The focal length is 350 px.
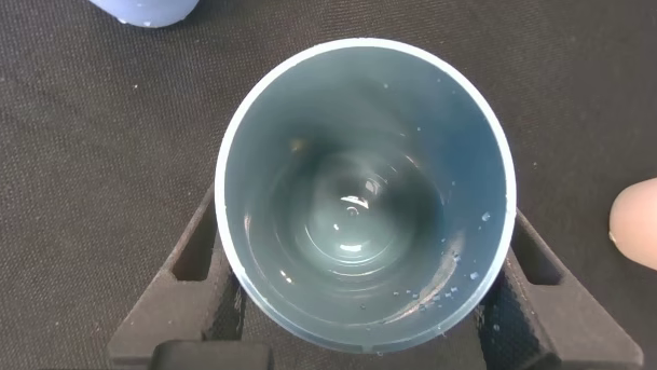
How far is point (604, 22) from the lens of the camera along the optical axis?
0.771 feet

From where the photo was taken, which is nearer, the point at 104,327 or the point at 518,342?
the point at 518,342

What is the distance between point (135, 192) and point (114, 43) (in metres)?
0.071

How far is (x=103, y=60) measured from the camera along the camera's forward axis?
16.4 cm

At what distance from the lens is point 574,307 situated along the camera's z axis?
0.079m

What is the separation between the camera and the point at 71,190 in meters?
0.159

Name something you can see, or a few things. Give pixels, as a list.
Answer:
- teal cup (364, 192)
- water (353, 223)

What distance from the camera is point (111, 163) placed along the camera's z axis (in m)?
0.163

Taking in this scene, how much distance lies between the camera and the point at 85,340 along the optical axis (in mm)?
157

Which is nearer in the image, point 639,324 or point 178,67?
point 178,67

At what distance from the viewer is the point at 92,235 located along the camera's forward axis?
0.160 m

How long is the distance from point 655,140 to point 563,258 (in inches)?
4.38

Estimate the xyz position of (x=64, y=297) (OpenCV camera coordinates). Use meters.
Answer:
(-0.119, 0.051, 0.156)

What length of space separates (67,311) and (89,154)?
0.235 feet

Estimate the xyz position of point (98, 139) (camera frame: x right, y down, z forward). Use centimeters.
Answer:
(-10.7, -2.1, 16.2)

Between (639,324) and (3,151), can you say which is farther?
(639,324)

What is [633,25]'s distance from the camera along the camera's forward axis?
241 mm

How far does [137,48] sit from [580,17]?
27.0 cm
